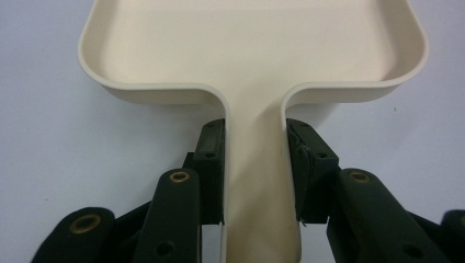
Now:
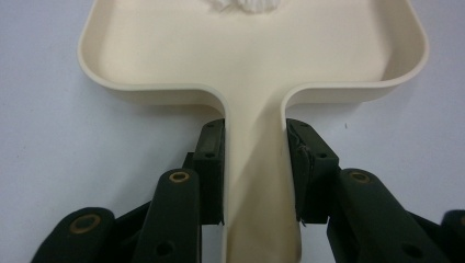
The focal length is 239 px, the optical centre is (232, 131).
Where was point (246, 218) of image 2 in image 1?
moved
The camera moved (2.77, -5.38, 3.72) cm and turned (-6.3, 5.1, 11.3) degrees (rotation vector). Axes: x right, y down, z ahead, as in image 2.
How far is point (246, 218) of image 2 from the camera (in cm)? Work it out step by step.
In image 1: it moved, so can't triangulate
Estimated depth: about 9.7 cm
